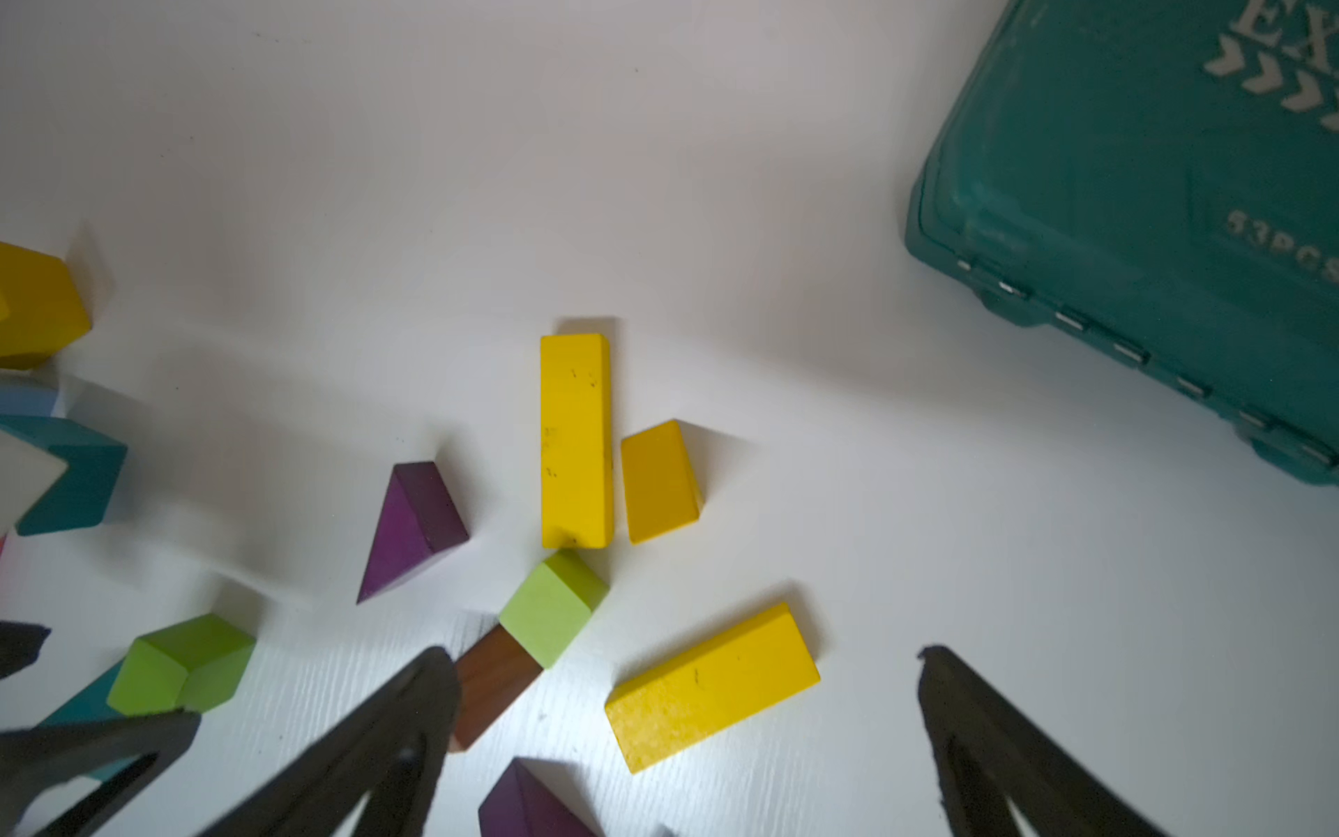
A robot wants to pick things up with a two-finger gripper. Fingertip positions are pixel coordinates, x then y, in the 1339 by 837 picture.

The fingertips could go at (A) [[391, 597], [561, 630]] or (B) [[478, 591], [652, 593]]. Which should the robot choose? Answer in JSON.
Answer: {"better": "B", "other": "finger_hits_object"}

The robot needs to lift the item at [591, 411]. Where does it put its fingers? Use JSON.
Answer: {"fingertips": [[478, 587], [652, 588]]}

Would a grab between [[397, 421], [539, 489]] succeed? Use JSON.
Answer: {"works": false, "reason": "slips"}

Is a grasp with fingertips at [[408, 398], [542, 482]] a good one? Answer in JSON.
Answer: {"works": false, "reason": "misses"}

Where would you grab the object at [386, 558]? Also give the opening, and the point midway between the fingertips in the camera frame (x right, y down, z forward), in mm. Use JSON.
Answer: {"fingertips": [[415, 435], [426, 612]], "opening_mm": 78, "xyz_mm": [-124, 50, 224]}

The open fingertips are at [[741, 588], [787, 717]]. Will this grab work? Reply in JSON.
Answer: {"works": true}

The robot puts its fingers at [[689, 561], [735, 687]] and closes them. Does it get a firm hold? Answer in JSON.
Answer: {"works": false, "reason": "finger_hits_object"}

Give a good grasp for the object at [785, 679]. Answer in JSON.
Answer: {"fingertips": [[684, 622], [736, 739]]}

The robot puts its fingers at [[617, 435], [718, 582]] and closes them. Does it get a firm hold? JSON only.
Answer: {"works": false, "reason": "slips"}

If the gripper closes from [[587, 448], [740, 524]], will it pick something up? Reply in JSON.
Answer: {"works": false, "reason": "blocked"}

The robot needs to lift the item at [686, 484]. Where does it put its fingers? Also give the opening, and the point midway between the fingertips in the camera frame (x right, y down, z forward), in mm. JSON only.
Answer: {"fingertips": [[582, 525], [741, 455]], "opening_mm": 80, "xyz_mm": [-8, 35, 217]}

